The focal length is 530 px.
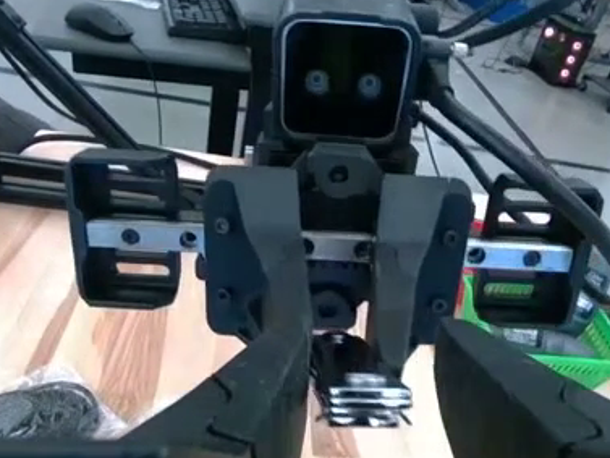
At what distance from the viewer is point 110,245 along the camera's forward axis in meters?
0.188

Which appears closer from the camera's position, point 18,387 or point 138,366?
point 18,387

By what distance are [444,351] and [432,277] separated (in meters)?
0.079

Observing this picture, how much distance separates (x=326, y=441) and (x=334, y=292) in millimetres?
282

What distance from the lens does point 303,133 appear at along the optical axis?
19.9 centimetres

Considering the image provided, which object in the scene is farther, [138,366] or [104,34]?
[104,34]

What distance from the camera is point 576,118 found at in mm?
4022

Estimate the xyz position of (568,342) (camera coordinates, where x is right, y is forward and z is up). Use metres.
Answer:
(0.270, 0.523, -0.116)

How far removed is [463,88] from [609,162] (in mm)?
1224

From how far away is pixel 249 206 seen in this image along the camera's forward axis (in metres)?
0.165

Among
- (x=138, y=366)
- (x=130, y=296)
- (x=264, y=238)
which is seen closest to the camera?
(x=264, y=238)

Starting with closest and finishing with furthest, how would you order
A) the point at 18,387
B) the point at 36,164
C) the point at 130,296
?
the point at 130,296
the point at 18,387
the point at 36,164

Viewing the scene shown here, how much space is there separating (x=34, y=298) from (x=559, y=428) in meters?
0.526

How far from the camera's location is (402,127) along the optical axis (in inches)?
7.72

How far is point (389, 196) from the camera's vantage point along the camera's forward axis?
167mm

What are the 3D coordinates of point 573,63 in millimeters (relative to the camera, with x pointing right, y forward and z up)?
(2366, 4557, 1451)

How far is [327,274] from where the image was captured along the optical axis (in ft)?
0.632

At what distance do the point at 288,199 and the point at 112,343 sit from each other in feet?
1.206

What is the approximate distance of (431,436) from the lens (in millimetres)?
453

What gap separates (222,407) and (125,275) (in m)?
0.149

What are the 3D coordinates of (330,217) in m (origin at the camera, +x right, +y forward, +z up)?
(0.010, 0.191, 0.004)

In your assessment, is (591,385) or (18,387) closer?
(18,387)

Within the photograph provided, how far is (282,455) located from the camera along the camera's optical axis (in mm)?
76
